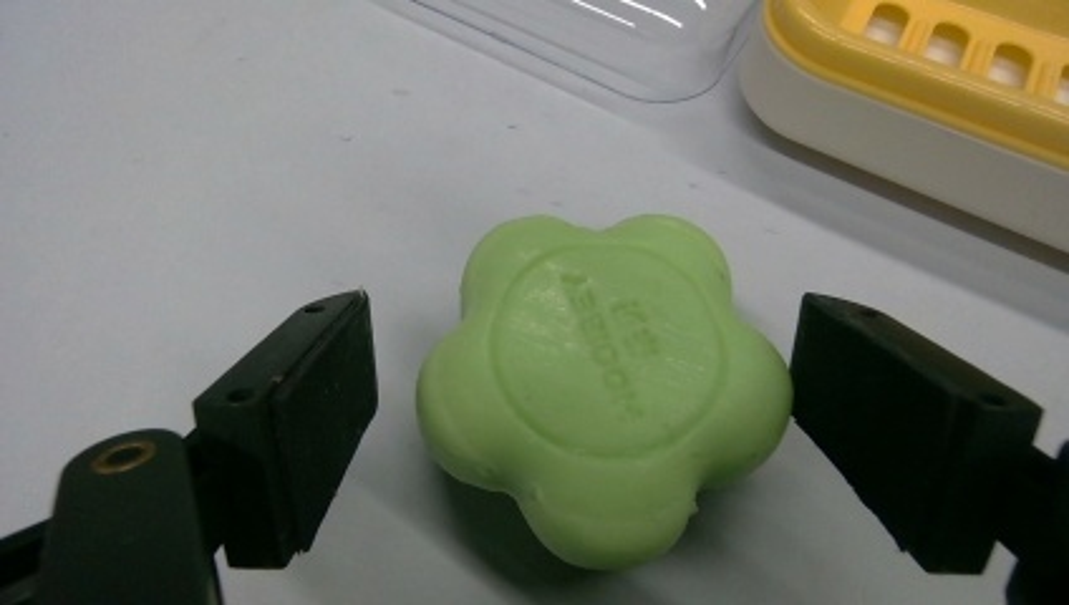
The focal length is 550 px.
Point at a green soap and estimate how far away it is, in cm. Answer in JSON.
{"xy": [603, 397], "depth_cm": 8.7}
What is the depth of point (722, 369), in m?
0.089
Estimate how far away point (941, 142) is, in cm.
12.2
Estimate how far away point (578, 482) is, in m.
0.083
